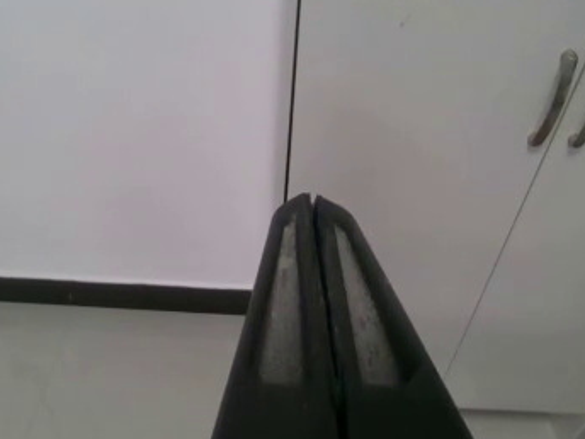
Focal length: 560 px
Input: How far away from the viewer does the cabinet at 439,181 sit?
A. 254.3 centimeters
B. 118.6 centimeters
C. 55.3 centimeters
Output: C
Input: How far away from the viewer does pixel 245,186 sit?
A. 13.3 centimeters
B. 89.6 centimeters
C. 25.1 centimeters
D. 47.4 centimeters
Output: B
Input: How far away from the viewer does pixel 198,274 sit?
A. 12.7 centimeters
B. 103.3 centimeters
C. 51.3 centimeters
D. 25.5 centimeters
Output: B
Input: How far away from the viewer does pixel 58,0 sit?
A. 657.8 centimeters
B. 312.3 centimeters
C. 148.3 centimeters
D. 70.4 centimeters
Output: D
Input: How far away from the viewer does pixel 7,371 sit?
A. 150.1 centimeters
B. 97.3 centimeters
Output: B
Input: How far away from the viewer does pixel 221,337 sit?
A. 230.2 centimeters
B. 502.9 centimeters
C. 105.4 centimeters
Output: C
